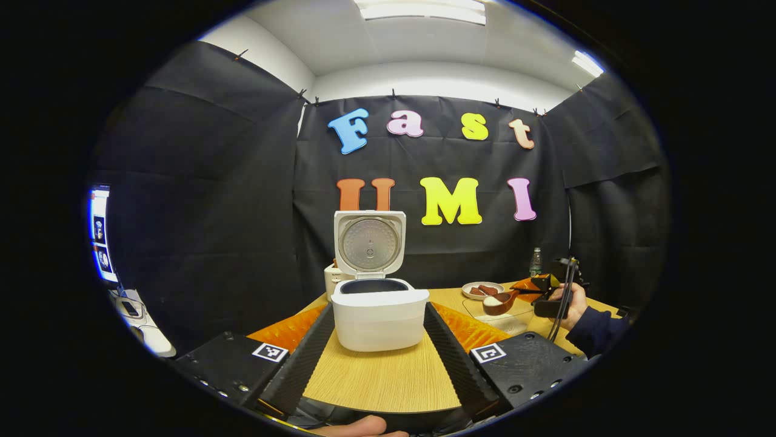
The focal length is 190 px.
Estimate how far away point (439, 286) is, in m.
1.004
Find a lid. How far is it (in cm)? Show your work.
Position in the image: (367, 229)
Opposite edges: (334, 244), (404, 244)
Size in pixels = 404 - 334 = 70 px
Real size: about 22.6 cm
Distance = focal length * real size / size in pixels = 190 * 22.6 / 70 = 61.3 cm
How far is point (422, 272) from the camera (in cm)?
102.1
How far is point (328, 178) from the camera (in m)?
1.051
